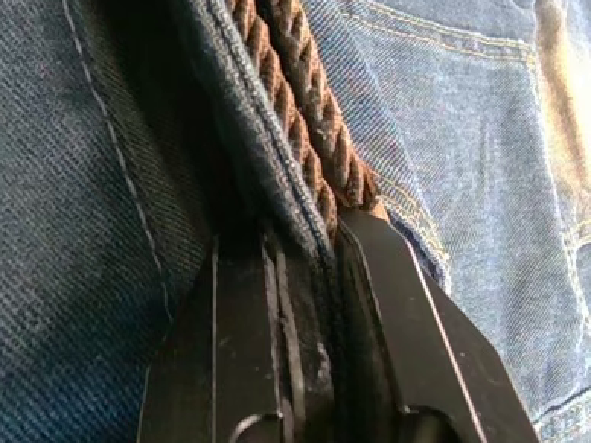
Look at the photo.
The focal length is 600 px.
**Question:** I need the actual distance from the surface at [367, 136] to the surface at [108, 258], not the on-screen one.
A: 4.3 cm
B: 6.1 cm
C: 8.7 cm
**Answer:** B

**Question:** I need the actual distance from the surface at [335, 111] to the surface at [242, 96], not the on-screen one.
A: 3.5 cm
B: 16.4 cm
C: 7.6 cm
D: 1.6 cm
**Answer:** D

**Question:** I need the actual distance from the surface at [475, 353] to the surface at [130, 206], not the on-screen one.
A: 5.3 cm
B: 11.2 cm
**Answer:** A

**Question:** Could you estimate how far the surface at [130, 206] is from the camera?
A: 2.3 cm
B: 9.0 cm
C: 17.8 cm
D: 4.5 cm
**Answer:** B

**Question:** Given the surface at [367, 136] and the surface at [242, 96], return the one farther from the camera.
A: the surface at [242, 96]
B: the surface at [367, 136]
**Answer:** B

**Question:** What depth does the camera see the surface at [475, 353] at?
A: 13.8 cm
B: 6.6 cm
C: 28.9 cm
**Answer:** B

